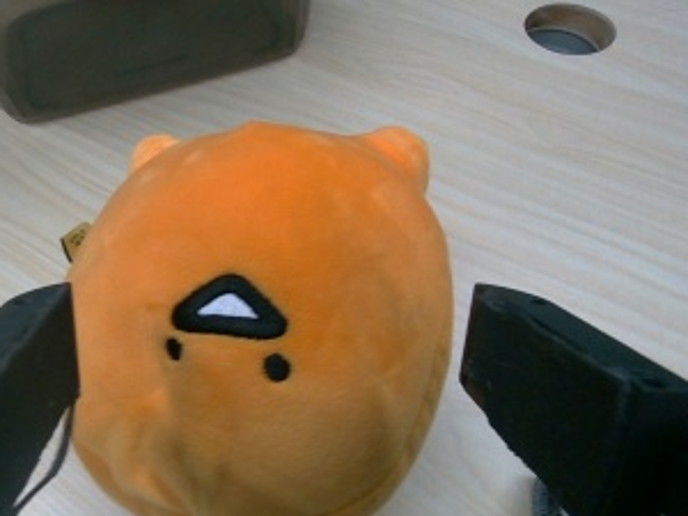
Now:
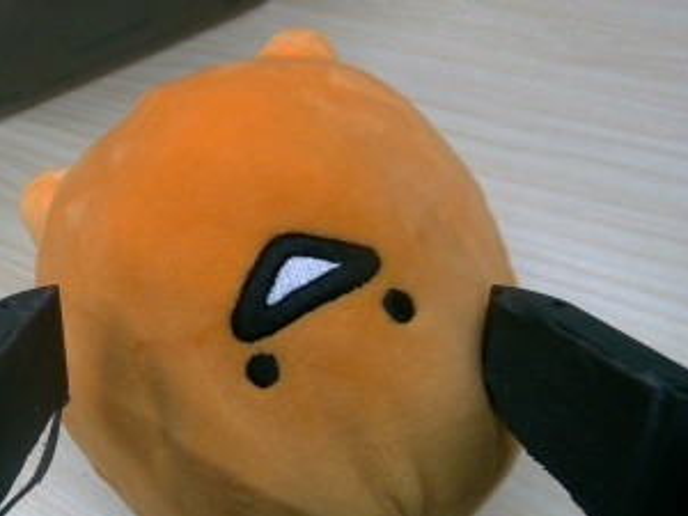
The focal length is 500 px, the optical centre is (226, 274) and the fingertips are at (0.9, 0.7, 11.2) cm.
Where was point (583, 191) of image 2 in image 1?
[528, 261]
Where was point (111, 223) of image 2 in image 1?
[121, 224]
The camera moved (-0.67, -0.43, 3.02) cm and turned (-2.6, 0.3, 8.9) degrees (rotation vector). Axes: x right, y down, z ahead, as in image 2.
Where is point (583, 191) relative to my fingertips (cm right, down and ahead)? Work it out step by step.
Same point in image 1: (528, 261)
Lens distortion: small
Corrected for the turn = (528, 261) rotated by (2.6, -0.3, -8.9) degrees = (518, 192)
Parallax in x = 518 − 583 = -65 px
Pixels from centre = 518 − 226 = 292 px
Depth = (focal length × move right − pixels from centre × move ahead) / parallax = (500 × (-0.67) − 292 × 3.02) / (-65) = (-335 − 881.84) / (-65) = -1216.84 / (-65) = 18.7 cm
Right of the camera ≈ 13.5 cm
Down from the camera ≈ -3.2 cm
From the fingertips = (right, down, depth) − fingertips = (13.5, -3.2, 18.7) − (0.9, 0.7, 11.2) = (12.6, -3.9, 7.5) cm
Is that point where the fingertips would close? no
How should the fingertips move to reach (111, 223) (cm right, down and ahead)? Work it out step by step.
Same point in image 1: (121, 224)
Lens distortion: small
Corrected for the turn = (121, 224) rotated by (2.6, -0.3, -8.9) degrees = (109, 218)
Parallax in y = 218 − 223 = -5 px, too small to triangulate
Estimated depth ≈ 9.8 cm
Right of the camera = (x − centre x) × depth / focal length = (111 − 226) × 9.8 / 500 = -2.3 cm
Down from the camera = (y − centre y) × depth / focal length = (223 − 274) × 9.8 / 500 = -1.0 cm
From the fingertips = (right, down, depth) − fingertips = (-2.3, -1.0, 9.8) − (0.9, 0.7, 11.2) = (-3.2, -1.7, -1.4) cm
Is that point where the fingertips would close? no
